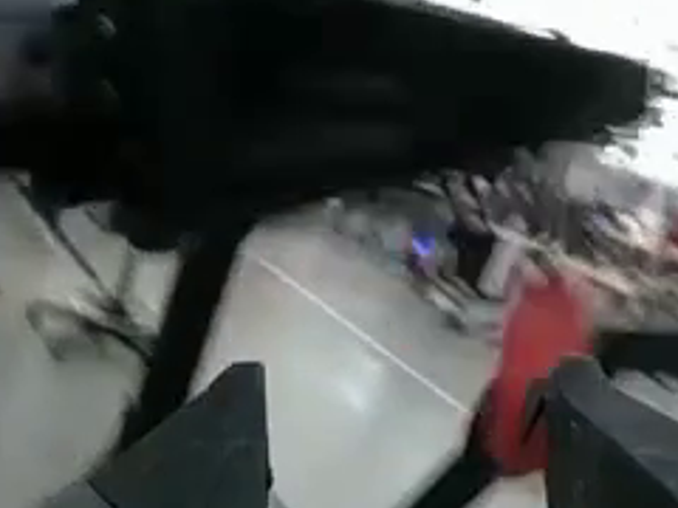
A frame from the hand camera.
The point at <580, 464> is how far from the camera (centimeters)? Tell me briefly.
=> From the lens, the point at <580, 464> is about 9.0 centimeters away.
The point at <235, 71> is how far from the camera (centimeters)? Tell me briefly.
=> From the lens, the point at <235, 71> is about 15.6 centimeters away.
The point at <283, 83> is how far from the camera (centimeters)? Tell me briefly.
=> From the lens, the point at <283, 83> is about 15.5 centimeters away.
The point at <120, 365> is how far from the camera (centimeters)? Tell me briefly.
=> From the lens, the point at <120, 365> is about 367.8 centimeters away.
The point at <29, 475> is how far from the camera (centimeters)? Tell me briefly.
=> From the lens, the point at <29, 475> is about 272.7 centimeters away.
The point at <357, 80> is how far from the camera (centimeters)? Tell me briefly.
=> From the lens, the point at <357, 80> is about 15.3 centimeters away.
